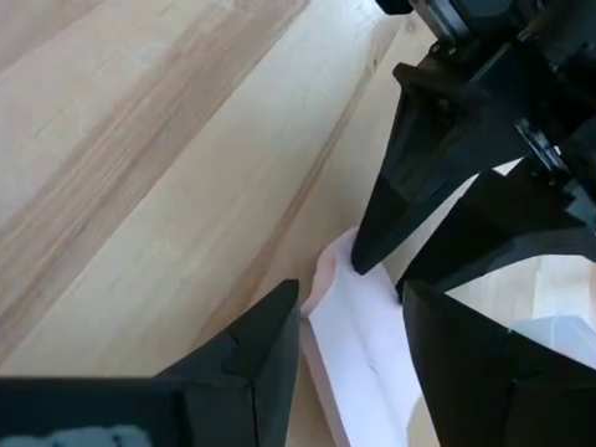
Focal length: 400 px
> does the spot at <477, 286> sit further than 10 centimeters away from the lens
yes
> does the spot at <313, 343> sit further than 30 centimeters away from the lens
no
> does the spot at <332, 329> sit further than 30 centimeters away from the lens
no
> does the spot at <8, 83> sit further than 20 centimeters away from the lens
no
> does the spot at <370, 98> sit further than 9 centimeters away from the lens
yes
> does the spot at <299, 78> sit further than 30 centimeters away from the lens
no
